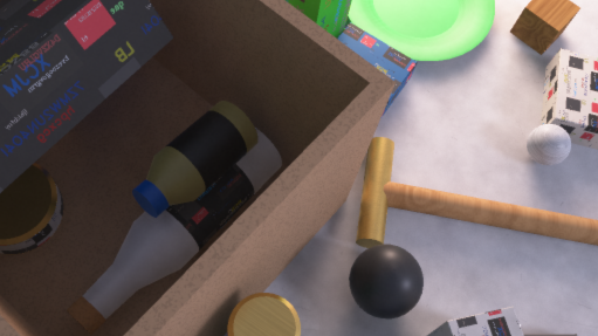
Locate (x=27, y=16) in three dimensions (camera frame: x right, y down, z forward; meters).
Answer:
(-0.211, -0.117, 0.515)

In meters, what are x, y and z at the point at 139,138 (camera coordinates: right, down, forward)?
(-0.162, -0.030, 0.678)

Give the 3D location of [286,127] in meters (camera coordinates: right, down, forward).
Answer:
(-0.012, -0.038, 0.616)

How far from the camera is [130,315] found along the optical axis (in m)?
0.602

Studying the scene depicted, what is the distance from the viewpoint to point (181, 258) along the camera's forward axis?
23.10 inches

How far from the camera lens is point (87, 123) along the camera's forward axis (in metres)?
0.679

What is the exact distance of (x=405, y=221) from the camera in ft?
2.199

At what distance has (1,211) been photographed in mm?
592

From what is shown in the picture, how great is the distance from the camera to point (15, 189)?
1.975 feet

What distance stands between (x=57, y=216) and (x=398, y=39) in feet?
1.337

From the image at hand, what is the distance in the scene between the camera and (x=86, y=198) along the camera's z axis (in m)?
0.645

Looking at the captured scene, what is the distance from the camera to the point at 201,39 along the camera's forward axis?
607 millimetres

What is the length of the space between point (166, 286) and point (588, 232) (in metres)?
0.408

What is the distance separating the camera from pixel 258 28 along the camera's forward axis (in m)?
0.526
